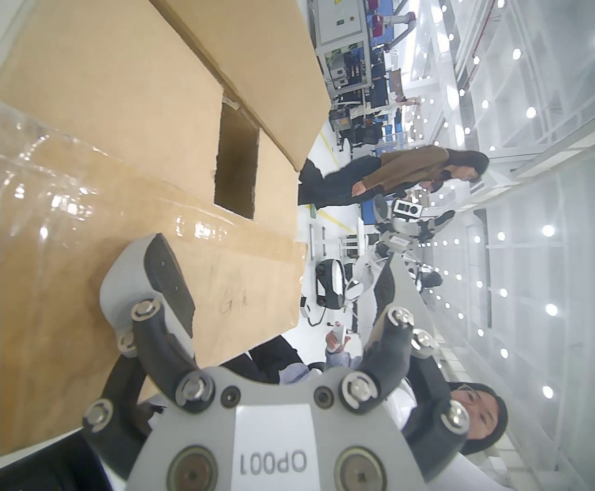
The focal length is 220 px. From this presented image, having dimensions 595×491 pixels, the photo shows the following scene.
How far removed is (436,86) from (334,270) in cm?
712.9

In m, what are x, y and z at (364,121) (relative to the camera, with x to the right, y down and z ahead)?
(2.114, -3.114, 5.640)

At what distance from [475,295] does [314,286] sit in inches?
262.00

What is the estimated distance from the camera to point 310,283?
2.99m

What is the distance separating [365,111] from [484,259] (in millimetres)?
5786

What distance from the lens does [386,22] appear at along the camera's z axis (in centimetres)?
349.1

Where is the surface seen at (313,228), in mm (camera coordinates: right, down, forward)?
(429, -198, 3168)

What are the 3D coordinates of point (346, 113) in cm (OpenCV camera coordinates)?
(139.6, -282.3, 478.6)

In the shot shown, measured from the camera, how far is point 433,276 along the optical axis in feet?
8.86

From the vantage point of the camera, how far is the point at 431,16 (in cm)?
529.9

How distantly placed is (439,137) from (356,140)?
3.23 m

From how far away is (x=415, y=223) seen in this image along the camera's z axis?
1.508 feet

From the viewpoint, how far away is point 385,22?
349.5 centimetres

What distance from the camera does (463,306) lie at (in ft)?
23.38

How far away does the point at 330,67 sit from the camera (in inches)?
157.11

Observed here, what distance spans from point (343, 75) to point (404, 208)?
15.967 feet

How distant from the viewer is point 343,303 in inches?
125.29
